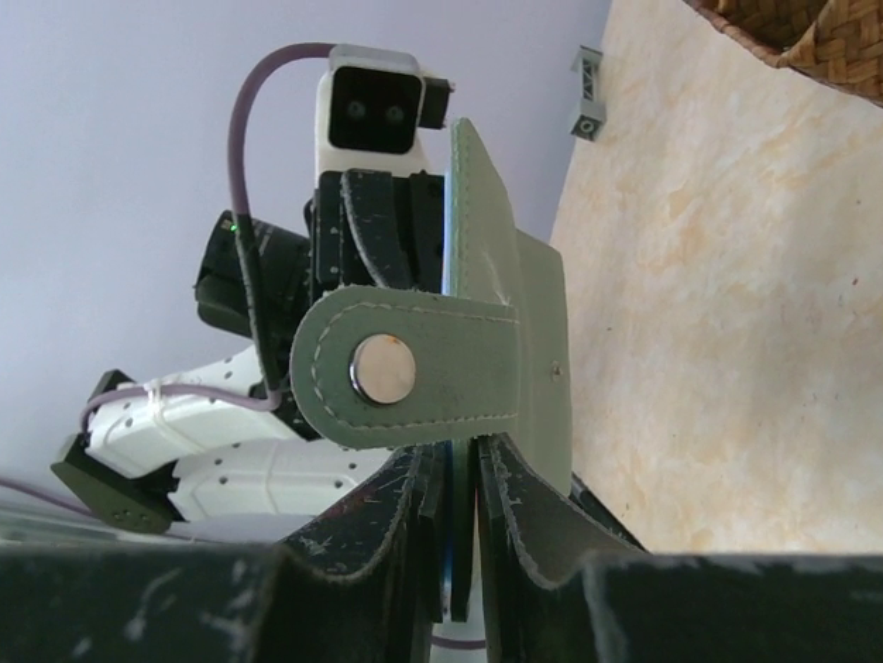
**Question:** If I wanted my jaws lined up with the grey-green folding card holder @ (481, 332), how far would I slide sideways? (in meters) Positive means right.
**Answer:** 0.005

**Question:** How far does the camera sit from the grey-green folding card holder? (in meters)
**Answer:** 0.122

